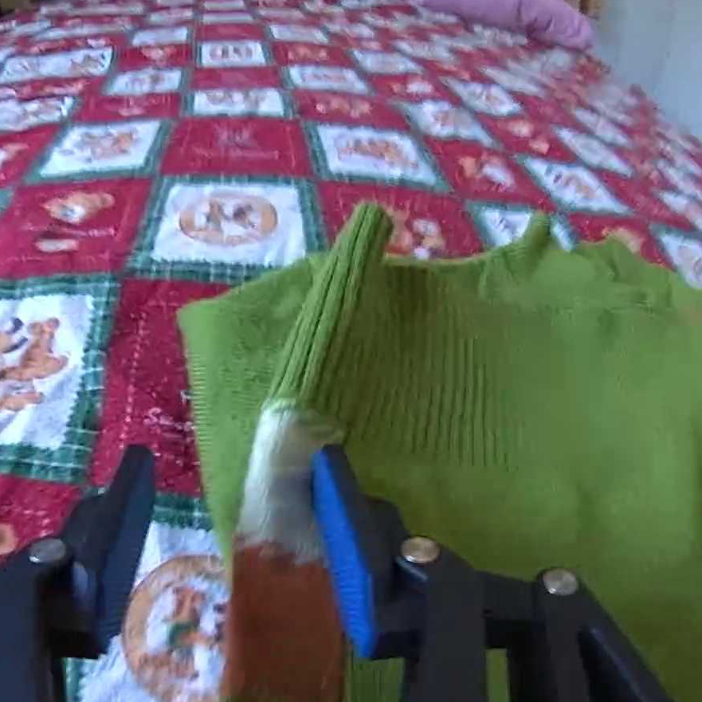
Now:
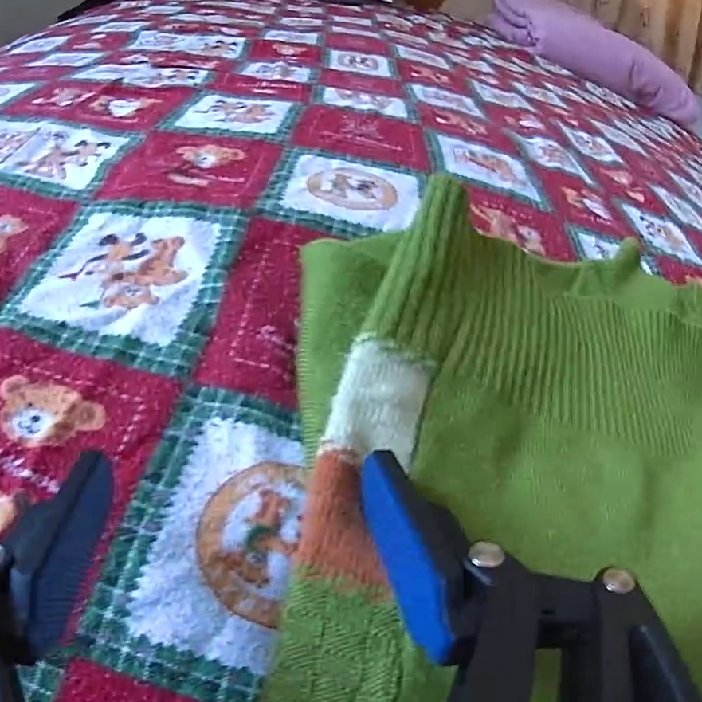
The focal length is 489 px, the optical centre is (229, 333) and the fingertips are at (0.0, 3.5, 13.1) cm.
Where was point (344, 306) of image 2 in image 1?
[232, 370]
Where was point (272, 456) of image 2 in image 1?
[178, 551]
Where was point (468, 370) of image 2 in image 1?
[379, 432]
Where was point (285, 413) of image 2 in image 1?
[184, 502]
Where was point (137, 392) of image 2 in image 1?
[39, 505]
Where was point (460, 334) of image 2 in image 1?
[369, 391]
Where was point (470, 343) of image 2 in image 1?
[380, 399]
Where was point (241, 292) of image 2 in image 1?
[123, 373]
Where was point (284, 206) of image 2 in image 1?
[155, 259]
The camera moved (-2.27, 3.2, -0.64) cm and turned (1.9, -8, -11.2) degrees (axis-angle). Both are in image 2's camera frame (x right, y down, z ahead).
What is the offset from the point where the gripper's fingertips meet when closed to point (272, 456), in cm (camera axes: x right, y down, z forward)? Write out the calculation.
In image 1: (178, 551)
Lens distortion: too large to triangulate
Estimated depth ≈ 14.4 cm
Right of the camera = (x - centre x) * depth / focal length = (272 - 229) * 14.4 / 489 = 1.3 cm
Down from the camera = (y - centre y) * depth / focal length = (456 - 333) * 14.4 / 489 = 3.6 cm
Offset = (right, down, depth) - fingertips = (1.3, 3.6, 14.4) - (0.0, 3.5, 13.1) = (1.3, 0.1, 1.3) cm
If I closed now, would that point be between the fingertips? maybe
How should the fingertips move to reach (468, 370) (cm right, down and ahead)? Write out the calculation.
In image 1: (379, 432)
Lens distortion: large, but it has little effect on this depth
With the camera's turn undone = (379, 432) rotated by (-1.9, 8, 11.2) degrees = (433, 491)
Parallax in y = 491 - 370 = 121 px
Pixels from centre = 491 - 333 = 158 px
Depth = (focal length * move down - pixels from centre * move ahead) / parallax = (489 * 3.2 - 158 * (-0.64)) / 121 = (1564.8 - (-101.12)) / 121 = 1665.92 / 121 = 13.8 cm
Right of the camera ≈ 7.4 cm
Down from the camera ≈ 1.1 cm
Offset = (right, down, depth) - fingertips = (7.4, 1.1, 13.8) - (0.0, 3.5, 13.1) = (7.4, -2.4, 0.7) cm
If I closed now, would that point be between the fingertips? no
